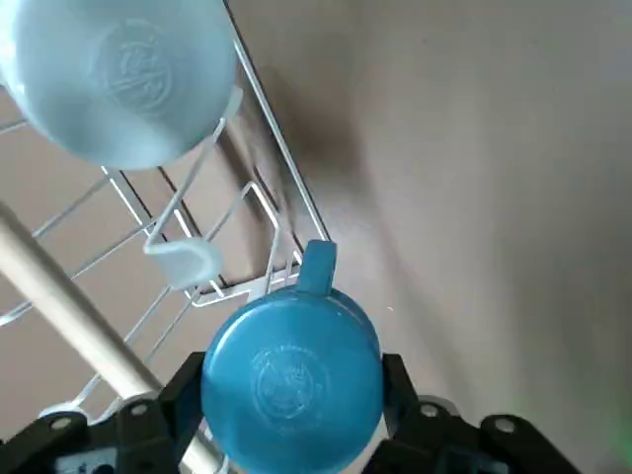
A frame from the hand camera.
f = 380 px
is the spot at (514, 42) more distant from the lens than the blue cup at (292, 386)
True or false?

True.

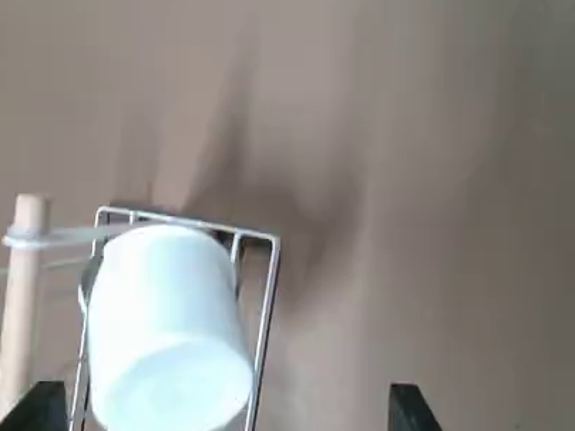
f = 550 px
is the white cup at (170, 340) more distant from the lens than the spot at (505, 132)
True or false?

False.

